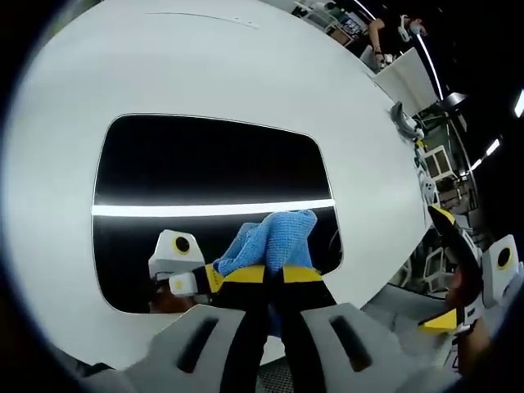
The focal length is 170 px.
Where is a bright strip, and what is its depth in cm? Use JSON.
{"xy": [201, 210], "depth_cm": 12.4}
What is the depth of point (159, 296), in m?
0.09
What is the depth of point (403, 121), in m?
0.53
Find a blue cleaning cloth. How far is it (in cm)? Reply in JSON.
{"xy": [275, 241], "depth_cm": 11.5}
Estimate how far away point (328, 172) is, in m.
0.21
